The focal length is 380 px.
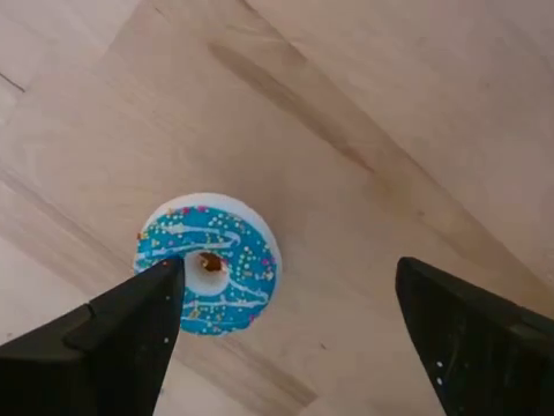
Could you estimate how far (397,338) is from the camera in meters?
0.149

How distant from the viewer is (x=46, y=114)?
0.121 meters

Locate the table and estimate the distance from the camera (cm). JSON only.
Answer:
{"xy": [436, 127], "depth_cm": 12.3}

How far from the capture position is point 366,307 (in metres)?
0.144

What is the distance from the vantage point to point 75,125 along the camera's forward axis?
12.3 cm

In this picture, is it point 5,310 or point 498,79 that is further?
point 5,310

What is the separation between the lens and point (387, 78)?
0.118m

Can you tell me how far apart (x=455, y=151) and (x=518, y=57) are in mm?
33

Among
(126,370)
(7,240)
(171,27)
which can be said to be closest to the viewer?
(126,370)

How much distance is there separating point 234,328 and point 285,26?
96 mm

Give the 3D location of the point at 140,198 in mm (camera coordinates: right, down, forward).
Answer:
(-49, -4, 131)

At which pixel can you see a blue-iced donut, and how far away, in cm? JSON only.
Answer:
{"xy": [208, 268], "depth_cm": 12.1}

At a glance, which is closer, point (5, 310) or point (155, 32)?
point (155, 32)

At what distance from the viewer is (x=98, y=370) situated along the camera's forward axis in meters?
0.061

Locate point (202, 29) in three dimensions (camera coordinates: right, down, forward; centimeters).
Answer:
(-2.3, -5.5, 11.3)

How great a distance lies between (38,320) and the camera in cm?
14.7

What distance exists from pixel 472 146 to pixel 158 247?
10.6 cm

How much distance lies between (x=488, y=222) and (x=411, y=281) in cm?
5.3

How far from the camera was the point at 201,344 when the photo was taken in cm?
15.0
